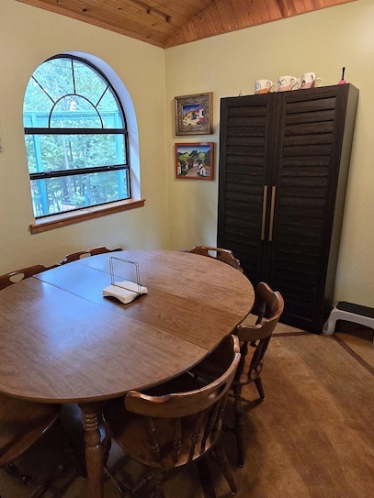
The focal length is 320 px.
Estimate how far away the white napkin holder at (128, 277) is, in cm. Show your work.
Edge pixels: (124, 258), (124, 304)
Actual size: about 24.8 cm
Apparent size = 304 - 258 = 46 px
Distance from the camera = focal length * actual size / apparent size = 320 * 24.8 / 46 = 172.5 cm
